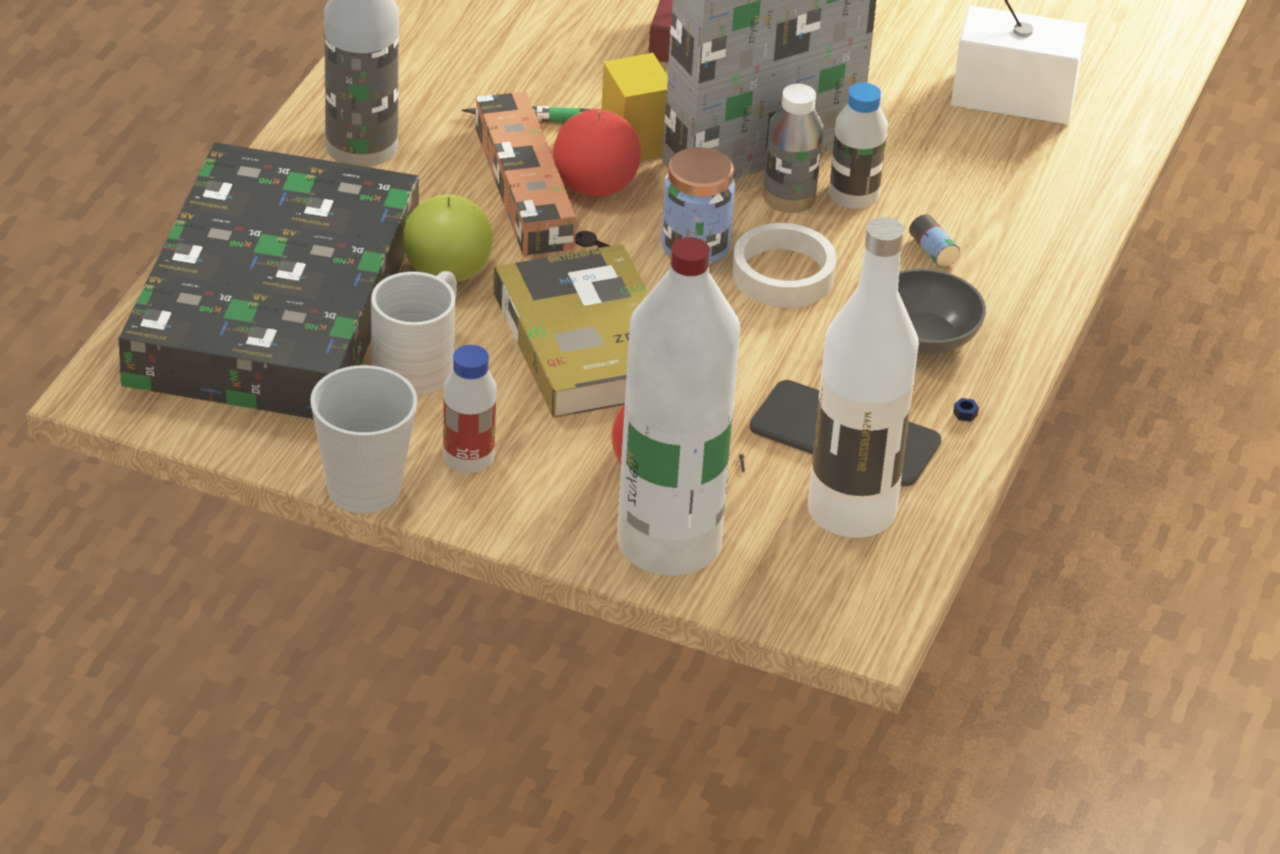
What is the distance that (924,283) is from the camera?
3.304 m

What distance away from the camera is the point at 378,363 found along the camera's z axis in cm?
318.3

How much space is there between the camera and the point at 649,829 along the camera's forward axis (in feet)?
12.549

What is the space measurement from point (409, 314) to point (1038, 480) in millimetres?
1257

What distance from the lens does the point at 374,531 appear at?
307.1cm

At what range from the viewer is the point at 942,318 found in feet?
10.818

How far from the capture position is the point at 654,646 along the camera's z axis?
403.0 cm

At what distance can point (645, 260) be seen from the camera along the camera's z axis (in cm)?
334.6

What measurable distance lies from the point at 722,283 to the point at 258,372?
453 mm

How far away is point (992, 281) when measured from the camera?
3.348 m

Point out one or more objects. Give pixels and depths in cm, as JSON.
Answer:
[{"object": "bottle", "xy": [858, 149], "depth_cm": 337.4}, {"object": "cup", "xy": [364, 435], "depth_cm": 299.6}]

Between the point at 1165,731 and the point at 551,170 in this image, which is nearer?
the point at 551,170

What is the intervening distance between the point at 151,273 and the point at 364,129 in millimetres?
295

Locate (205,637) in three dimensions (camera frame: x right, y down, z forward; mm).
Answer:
(-476, 231, 4007)

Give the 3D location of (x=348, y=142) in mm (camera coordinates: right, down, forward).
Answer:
(-272, -266, 3414)

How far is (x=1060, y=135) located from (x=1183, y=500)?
0.850 metres

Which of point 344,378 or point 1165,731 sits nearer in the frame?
point 344,378
